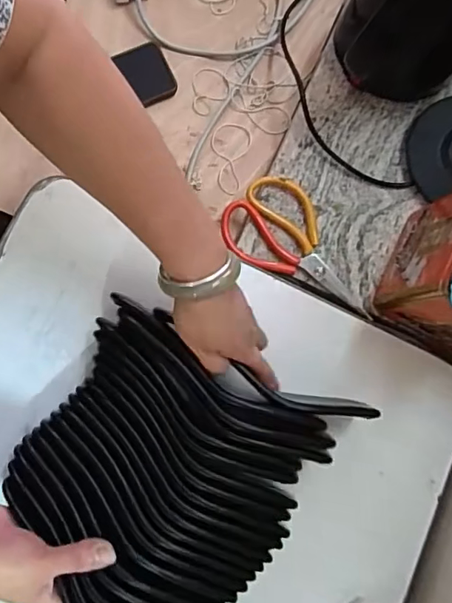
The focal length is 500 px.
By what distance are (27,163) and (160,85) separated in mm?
201

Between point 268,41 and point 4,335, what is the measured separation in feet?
1.64

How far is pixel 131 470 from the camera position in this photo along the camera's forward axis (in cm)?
46.2

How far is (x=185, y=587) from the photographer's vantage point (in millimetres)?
441

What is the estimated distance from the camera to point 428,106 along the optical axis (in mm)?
632

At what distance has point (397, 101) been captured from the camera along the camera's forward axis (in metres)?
0.63

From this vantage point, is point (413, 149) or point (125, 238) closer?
point (125, 238)

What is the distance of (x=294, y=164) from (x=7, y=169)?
35.4cm

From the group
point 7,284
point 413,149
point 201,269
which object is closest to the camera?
point 201,269

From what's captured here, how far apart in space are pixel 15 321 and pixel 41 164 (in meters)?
0.21

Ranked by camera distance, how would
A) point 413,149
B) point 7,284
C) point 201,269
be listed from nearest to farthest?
point 201,269 < point 7,284 < point 413,149

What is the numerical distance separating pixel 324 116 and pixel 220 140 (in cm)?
12.9

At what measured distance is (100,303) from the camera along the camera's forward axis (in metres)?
0.54

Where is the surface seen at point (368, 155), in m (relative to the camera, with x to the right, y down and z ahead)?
(0.165, -0.184, 0.620)

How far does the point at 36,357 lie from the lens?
0.52 m

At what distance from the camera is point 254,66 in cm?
64.0

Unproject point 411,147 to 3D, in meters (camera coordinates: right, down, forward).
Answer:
(0.214, -0.190, 0.619)

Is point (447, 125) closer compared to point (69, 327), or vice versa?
point (69, 327)

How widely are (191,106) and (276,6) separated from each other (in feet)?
0.61

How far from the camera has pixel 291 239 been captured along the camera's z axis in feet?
1.94

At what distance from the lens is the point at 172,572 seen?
1.441ft

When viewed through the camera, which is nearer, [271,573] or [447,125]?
[271,573]

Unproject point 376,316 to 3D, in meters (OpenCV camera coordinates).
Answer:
(0.160, 0.008, 0.602)
